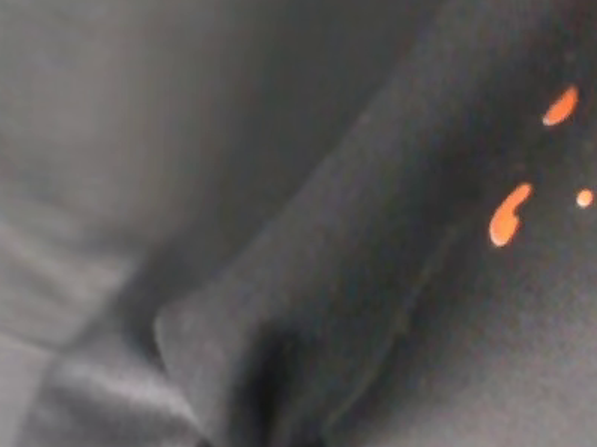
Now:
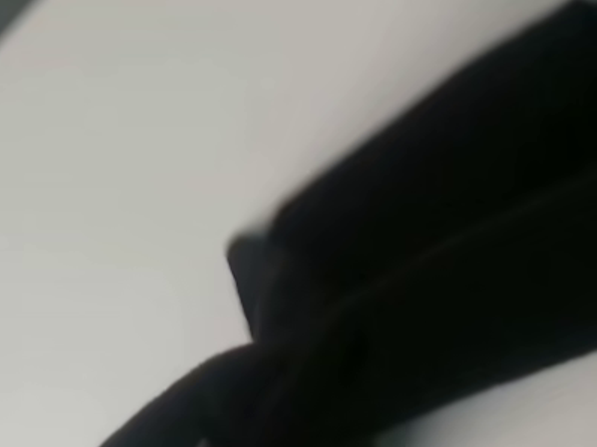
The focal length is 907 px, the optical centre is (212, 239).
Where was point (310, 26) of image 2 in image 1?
out of view
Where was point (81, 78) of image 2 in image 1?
out of view
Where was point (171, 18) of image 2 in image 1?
out of view
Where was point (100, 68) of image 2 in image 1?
out of view
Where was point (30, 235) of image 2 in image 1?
out of view
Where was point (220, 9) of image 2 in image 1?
out of view
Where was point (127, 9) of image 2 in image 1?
out of view
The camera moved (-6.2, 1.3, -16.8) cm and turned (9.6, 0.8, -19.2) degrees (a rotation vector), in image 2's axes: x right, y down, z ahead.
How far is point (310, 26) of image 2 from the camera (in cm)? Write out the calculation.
In image 1: out of view, so can't triangulate
Depth ≈ 36.9 cm
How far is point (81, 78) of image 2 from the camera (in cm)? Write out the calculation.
In image 1: out of view, so can't triangulate
Depth ≈ 39.5 cm
